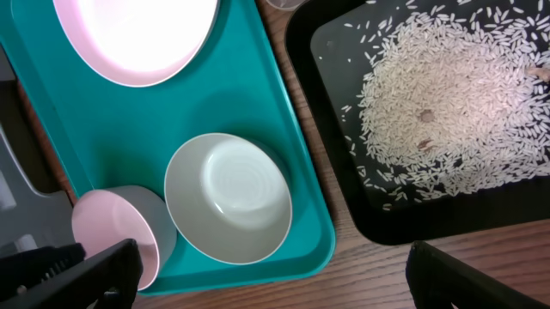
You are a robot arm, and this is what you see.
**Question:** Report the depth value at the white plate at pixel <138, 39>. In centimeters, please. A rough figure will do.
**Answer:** It's 27 cm away.

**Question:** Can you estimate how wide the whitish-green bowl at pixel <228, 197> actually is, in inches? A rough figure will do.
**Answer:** Probably around 5 in.

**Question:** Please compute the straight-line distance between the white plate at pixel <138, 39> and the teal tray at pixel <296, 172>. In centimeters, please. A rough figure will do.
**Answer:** Close to 20 cm.

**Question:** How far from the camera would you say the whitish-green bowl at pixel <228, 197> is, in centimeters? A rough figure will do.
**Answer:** Roughly 29 cm from the viewpoint.

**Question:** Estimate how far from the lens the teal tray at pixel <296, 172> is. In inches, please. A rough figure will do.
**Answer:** 10 in from the camera.

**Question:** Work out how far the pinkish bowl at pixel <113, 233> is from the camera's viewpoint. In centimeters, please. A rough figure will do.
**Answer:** Looks like 35 cm.

